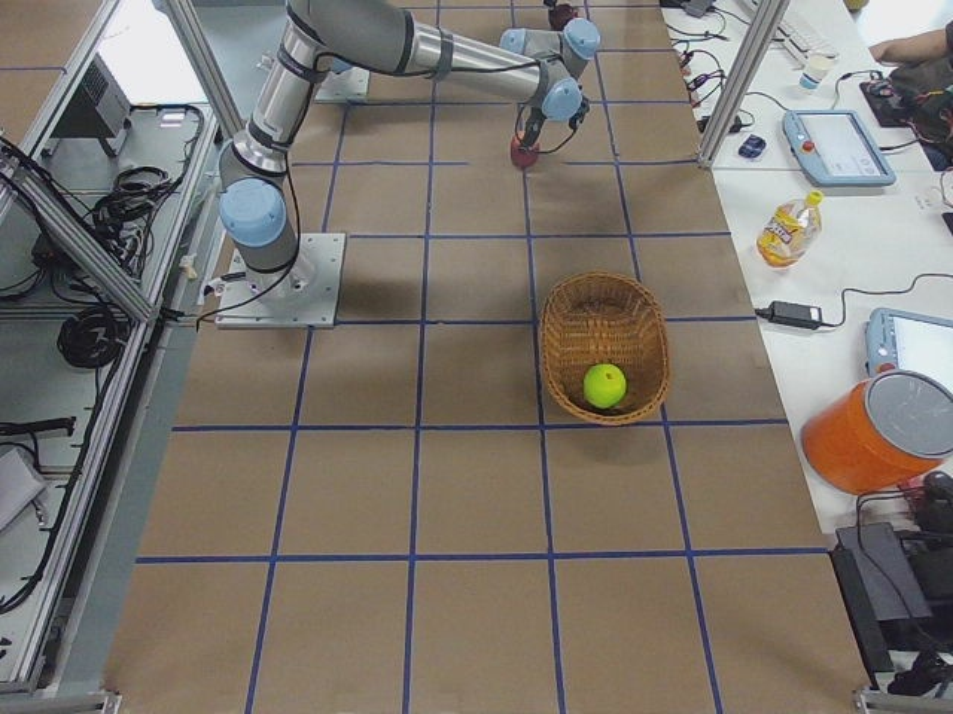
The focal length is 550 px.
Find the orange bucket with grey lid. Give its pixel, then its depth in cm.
(891, 429), 91.6 cm
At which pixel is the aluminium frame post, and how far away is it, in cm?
(764, 29), 110.1 cm
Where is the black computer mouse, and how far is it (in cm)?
(754, 146), 152.2 cm
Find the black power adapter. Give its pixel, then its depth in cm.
(791, 314), 125.6 cm
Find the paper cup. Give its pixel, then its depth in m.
(816, 66), 1.623 m
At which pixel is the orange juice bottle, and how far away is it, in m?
(791, 232), 1.263 m
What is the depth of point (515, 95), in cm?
98.4
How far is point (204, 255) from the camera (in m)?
2.278
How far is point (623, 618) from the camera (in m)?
0.896
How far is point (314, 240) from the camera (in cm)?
127.9
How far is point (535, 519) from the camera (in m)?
0.975
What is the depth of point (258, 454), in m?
1.037
